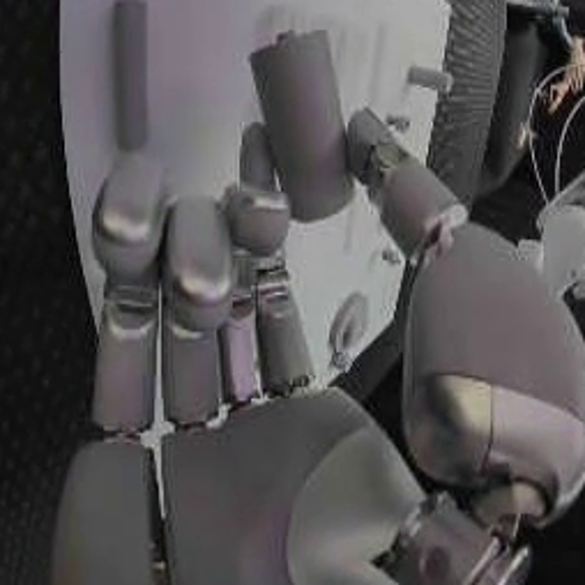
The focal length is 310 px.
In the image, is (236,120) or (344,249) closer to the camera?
(236,120)

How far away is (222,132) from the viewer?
0.523ft

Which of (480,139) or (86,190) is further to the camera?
(480,139)

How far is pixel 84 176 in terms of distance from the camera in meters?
0.120

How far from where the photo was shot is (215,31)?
5.12 inches

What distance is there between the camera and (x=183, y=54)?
4.95 inches

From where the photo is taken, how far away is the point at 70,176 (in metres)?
0.116

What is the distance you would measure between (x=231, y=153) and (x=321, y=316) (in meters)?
0.177

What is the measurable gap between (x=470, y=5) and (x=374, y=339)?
425 mm

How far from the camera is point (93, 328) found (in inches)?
6.11

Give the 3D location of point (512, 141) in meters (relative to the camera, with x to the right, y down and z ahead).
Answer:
(0.951, -0.482, 1.042)

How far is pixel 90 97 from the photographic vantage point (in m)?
0.108

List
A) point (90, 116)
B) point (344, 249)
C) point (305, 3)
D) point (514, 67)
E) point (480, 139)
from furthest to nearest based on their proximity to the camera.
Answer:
point (514, 67), point (480, 139), point (344, 249), point (305, 3), point (90, 116)

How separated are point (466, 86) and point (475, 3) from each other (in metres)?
0.108

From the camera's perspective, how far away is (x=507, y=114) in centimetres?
96.2

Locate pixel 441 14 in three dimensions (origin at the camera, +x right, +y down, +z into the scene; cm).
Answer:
(16.9, -24.7, 26.1)

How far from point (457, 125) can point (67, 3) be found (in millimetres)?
491
